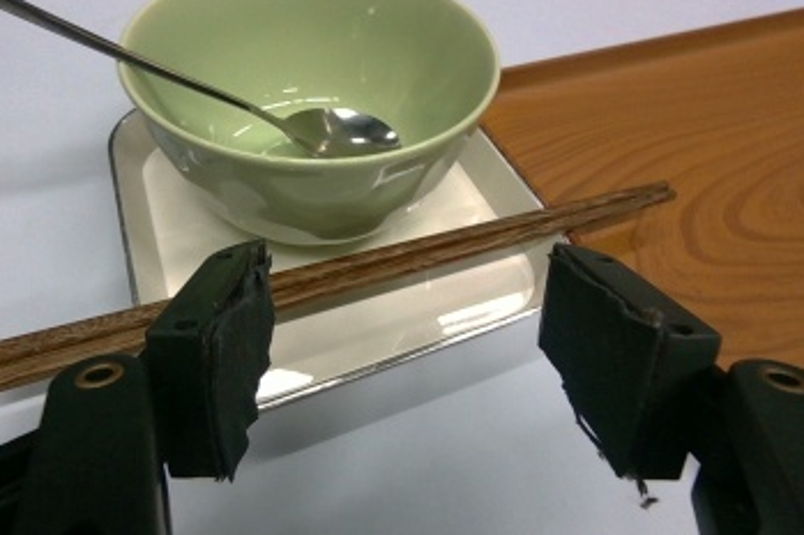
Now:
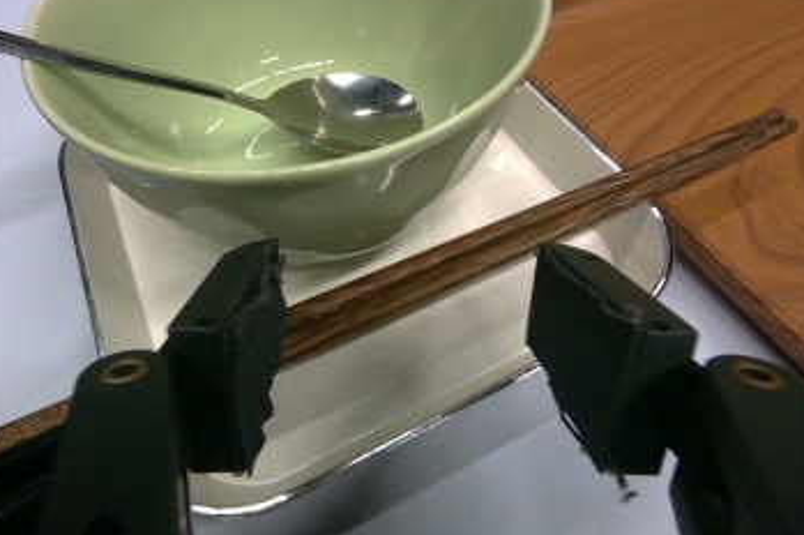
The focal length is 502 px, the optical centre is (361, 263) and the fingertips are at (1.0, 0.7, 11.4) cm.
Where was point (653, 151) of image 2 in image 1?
[572, 199]
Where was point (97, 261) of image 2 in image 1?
[133, 223]
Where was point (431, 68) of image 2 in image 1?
[413, 115]
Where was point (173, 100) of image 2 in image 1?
[213, 108]
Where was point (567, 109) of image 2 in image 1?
[515, 161]
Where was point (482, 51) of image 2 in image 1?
[451, 108]
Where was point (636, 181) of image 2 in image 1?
[555, 216]
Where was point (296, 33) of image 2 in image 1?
[313, 73]
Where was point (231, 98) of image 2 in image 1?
[258, 113]
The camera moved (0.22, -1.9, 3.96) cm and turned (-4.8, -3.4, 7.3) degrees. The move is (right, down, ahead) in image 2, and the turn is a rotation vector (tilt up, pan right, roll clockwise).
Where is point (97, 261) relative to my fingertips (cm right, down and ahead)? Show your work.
Match in image 1: (133, 223)
Lens distortion: small
With the camera's turn undone = (133, 223) rotated by (4.8, 3.4, -7.3) degrees = (161, 209)
Shift in x = 161 − 97 = 64 px
Pixels from centre = 161 − 361 = -200 px
Depth = (focal length × move right − pixels from centre × move ahead) ÷ shift = (502 × 0.22 − (-200) × 3.96) ÷ 64 = (110.44 − (-792)) ÷ 64 = 902.44 ÷ 64 = 14.1 cm
Right of the camera = (x − centre x) × depth ÷ focal length = (97 − 361) × 14.1 ÷ 502 = -7.4 cm
Down from the camera = (y − centre y) × depth ÷ focal length = (261 − 263) × 14.1 ÷ 502 = -0.1 cm
From the fingertips = (right, down, depth) − fingertips = (-7.4, -0.1, 14.1) − (1.0, 0.7, 11.4) = (-8.4, -0.8, 2.7) cm
Would the fingertips close on that exact spot? no
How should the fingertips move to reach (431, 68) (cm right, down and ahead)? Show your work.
Match in image 1: (413, 115)
Lens distortion: small
With the camera's turn undone = (413, 115) rotated by (4.8, 3.4, -7.3) degrees = (423, 59)
Shift in y = 59 − 68 = -9 px, too small to triangulate
Estimated depth ≈ 16.3 cm
Right of the camera = (x − centre x) × depth ÷ focal length = (431 − 361) × 16.3 ÷ 502 = 2.3 cm
Down from the camera = (y − centre y) × depth ÷ focal length = (68 − 263) × 16.3 ÷ 502 = -6.3 cm
From the fingertips = (right, down, depth) − fingertips = (2.3, -6.3, 16.3) − (1.0, 0.7, 11.4) = (1.3, -7.0, 4.9) cm
Would the fingertips close on that exact spot? no
